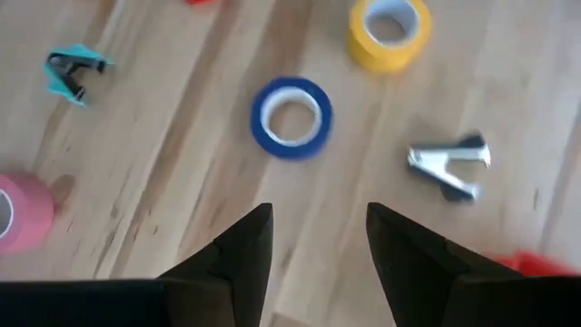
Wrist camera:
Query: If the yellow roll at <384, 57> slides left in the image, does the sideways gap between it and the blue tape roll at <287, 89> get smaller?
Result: yes
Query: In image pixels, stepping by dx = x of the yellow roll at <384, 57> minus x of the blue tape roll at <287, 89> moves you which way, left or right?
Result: right
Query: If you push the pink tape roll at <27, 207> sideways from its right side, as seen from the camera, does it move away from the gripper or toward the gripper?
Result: away from the gripper
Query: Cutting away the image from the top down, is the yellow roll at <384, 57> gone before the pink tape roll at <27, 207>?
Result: yes
